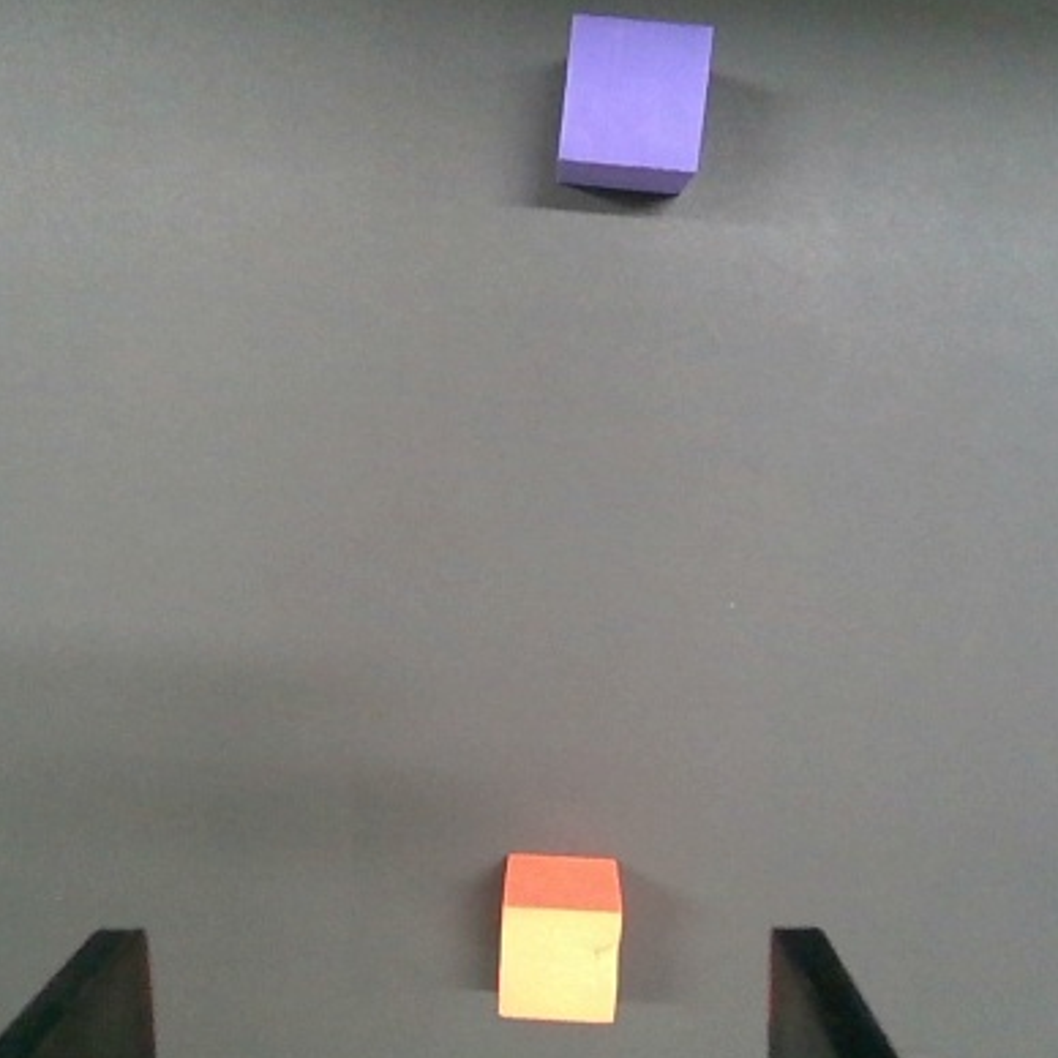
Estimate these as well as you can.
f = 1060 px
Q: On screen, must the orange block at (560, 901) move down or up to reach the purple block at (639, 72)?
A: up
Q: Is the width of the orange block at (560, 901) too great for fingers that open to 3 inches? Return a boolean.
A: false
